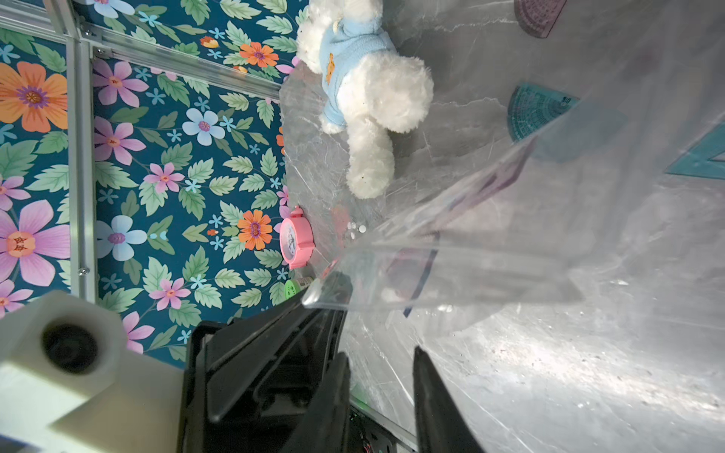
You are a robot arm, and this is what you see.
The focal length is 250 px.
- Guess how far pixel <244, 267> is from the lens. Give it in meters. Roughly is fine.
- 0.69 m
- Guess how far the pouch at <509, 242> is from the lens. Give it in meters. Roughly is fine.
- 0.28 m
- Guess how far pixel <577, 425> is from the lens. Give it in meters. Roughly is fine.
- 0.24 m
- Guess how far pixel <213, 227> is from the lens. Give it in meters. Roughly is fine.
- 0.65 m
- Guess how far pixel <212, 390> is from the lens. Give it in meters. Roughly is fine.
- 0.12 m
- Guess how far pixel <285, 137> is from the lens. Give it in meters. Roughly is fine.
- 0.70 m
